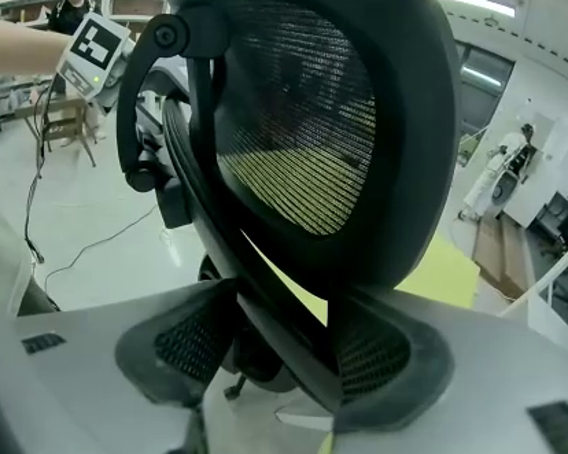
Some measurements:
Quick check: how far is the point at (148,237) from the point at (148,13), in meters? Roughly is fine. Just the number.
4.1
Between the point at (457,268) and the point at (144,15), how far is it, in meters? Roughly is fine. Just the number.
5.0
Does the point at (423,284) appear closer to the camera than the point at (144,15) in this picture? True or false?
true
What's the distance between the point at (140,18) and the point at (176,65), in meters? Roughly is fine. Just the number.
3.9
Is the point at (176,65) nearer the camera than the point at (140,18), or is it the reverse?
point at (176,65)
